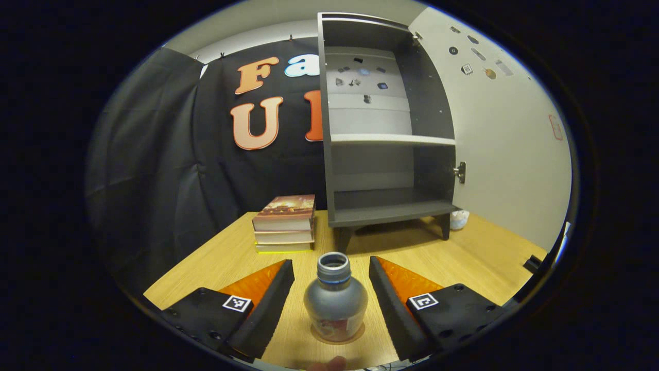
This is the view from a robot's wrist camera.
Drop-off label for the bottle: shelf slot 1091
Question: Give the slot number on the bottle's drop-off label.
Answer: The bottle's drop-off label gives slot 1091.

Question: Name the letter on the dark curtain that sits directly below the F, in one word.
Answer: U

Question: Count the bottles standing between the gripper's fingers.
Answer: one bottle

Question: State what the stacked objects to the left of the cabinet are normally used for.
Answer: reading

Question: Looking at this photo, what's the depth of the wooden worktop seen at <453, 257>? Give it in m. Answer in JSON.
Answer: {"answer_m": 0.326}

